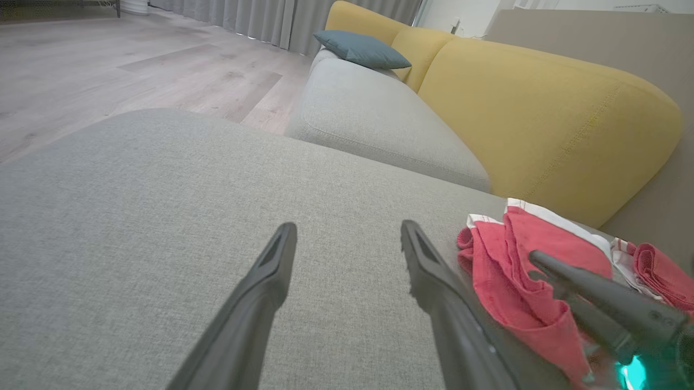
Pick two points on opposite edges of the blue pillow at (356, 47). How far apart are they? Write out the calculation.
Real span ≈ 65.1 cm
Opposite edges: (314, 33), (411, 65)
Span in pixels = √((411 − 314)² + (65 − 33)²) = 102 px
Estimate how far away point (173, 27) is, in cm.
241.8
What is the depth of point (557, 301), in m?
0.195
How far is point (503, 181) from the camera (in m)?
0.732
